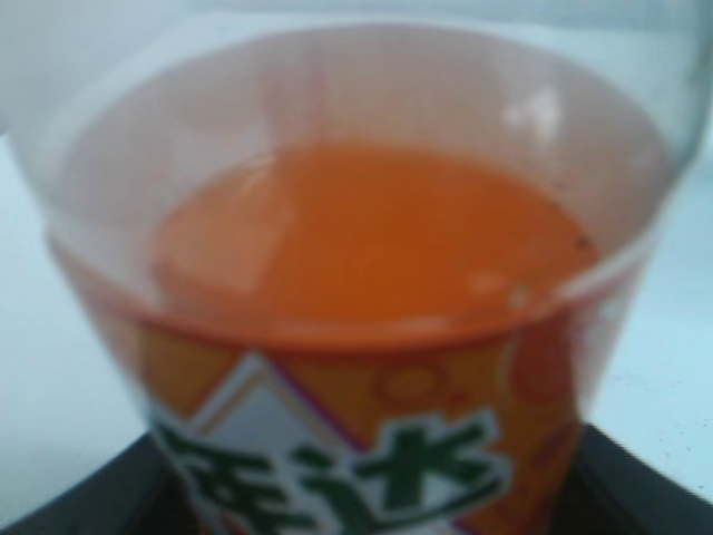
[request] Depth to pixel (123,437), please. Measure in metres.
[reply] Approx. 0.215 m.
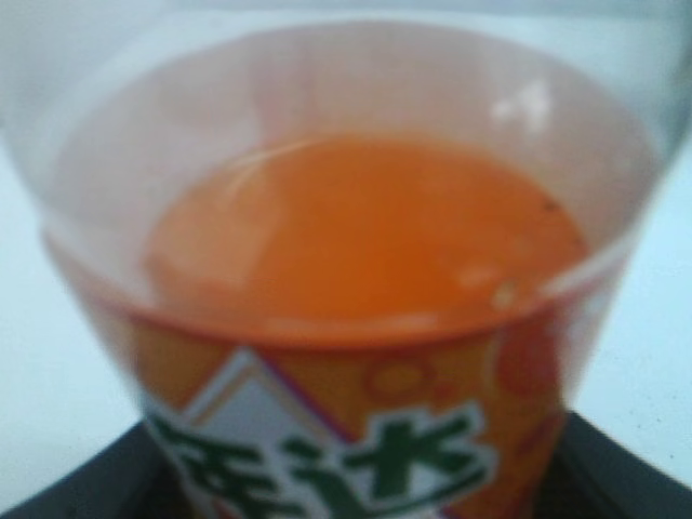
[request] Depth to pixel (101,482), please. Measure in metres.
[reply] Approx. 0.074 m.
